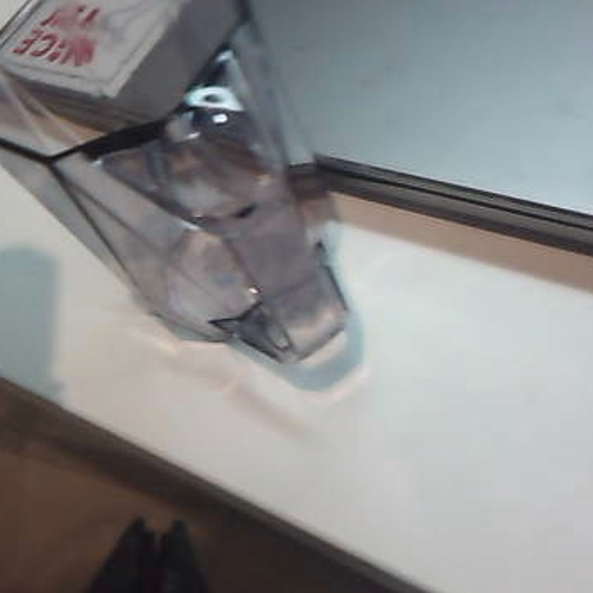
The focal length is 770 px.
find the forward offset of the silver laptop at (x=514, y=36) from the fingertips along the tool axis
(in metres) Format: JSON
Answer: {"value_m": 0.198}
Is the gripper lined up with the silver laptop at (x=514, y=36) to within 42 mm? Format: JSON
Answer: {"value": false}
